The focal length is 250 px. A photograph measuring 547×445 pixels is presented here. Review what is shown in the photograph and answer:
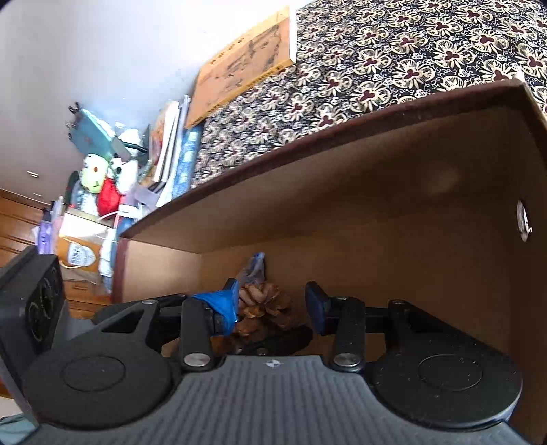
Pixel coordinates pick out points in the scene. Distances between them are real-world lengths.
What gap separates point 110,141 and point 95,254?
360 millimetres

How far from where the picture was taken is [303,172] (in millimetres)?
117

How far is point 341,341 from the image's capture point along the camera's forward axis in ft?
0.213

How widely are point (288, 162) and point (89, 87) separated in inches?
28.38

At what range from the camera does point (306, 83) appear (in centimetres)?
26.5

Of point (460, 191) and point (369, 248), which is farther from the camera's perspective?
point (369, 248)

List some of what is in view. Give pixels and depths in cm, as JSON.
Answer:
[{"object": "cloth", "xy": [393, 51], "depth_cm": 19.5}]

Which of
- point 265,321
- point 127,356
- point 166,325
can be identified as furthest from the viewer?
point 265,321

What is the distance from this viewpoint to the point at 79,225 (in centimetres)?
62.9

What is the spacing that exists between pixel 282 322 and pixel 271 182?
0.361 ft

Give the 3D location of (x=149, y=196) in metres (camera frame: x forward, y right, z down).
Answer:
(0.499, -0.267, -0.060)

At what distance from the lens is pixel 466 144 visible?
0.255 ft

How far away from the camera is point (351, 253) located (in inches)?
7.19

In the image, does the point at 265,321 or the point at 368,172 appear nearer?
the point at 368,172

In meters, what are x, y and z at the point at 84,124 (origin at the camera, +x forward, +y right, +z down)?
(0.574, -0.580, -0.306)

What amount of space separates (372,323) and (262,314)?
0.110 metres

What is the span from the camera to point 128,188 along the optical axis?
57.1 centimetres

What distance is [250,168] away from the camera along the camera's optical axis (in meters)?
0.119
